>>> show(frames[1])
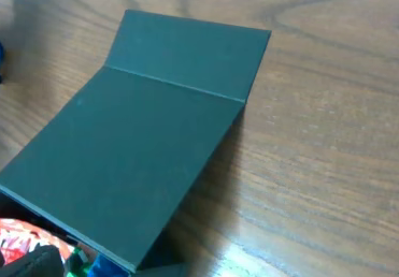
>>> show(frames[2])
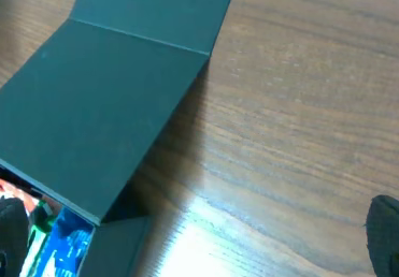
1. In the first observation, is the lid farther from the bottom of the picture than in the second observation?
no
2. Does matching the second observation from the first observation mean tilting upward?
no
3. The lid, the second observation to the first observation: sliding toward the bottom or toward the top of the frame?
toward the bottom
